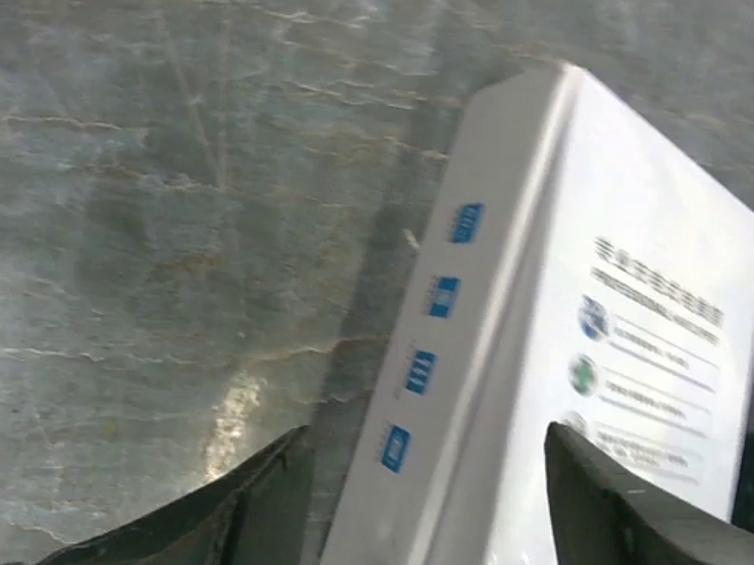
Relative to the gripper, the white cardboard box located at (588, 283) is on the right.
For the fingertips to be even with the white cardboard box located at (588, 283), the arm must advance 76 mm.
